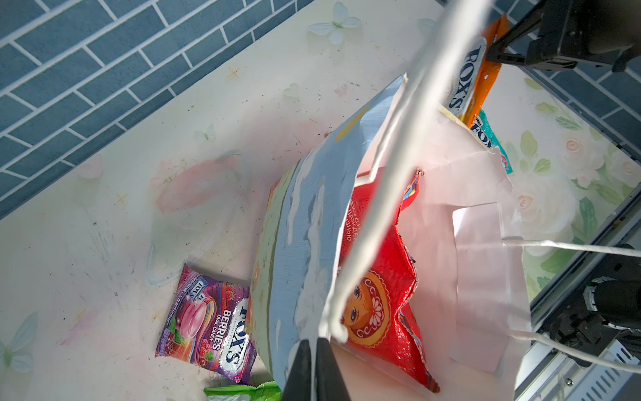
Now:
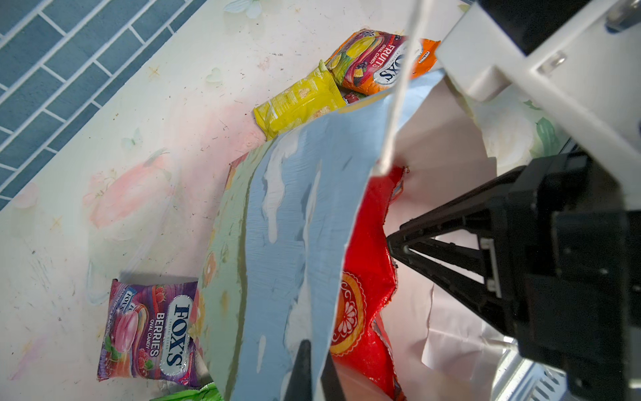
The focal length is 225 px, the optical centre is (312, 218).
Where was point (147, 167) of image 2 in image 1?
[218, 164]
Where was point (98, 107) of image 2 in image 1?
[173, 95]
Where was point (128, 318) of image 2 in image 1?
[197, 307]
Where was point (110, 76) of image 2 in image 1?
[190, 68]
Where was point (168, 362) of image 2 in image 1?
[227, 359]
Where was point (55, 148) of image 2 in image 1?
[125, 126]
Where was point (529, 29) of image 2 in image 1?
moved
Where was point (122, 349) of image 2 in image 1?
[186, 334]
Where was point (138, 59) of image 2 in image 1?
[218, 57]
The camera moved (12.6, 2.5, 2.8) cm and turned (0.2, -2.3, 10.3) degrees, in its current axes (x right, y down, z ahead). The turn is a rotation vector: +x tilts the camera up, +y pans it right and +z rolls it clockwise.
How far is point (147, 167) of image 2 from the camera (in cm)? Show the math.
Match in image 1: (218, 164)
Lens distortion: small
With the camera's turn undone = (218, 164) rotated by (-0.2, 2.3, -10.3) degrees = (221, 182)
Parallax in x = 221 − 147 = 74 px
Pixels from centre = 221 − 312 = -91 px
Depth = (focal length × move right − pixels from centre × move ahead) ÷ parallax = (225 × 12.6 − (-91) × 2.8) ÷ 74 = (2835 − (-254.8)) ÷ 74 = 3089.8 ÷ 74 = 41.8 cm
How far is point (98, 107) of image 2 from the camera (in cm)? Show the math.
Match in image 1: (173, 95)
Lens distortion: small, but non-square pixels can throw off triangulation
Depth by eye ≈ 48.3 cm
